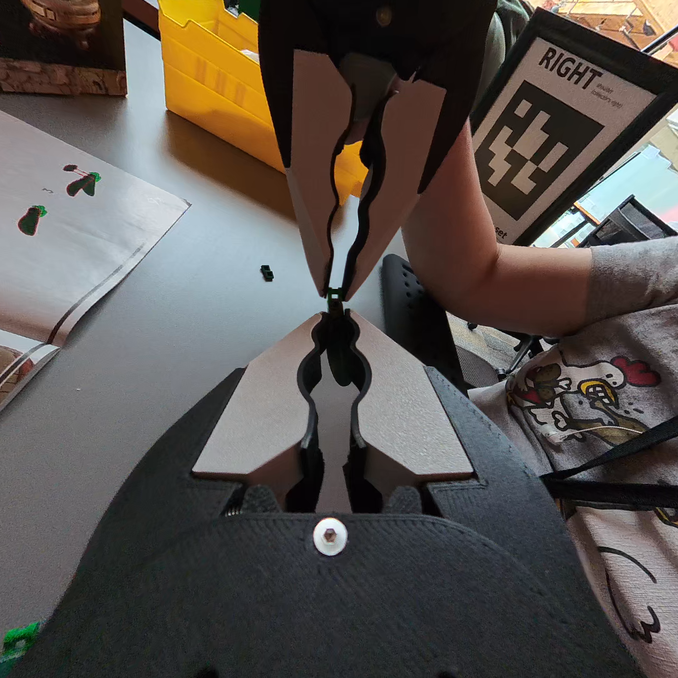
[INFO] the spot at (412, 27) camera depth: 0.11 m
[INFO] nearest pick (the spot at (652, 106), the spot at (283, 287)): the spot at (283, 287)
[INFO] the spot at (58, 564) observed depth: 0.12 m
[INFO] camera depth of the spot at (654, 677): 0.19 m
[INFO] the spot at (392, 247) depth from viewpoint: 0.47 m
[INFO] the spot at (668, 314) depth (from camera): 0.26 m
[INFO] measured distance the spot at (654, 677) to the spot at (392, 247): 0.48 m
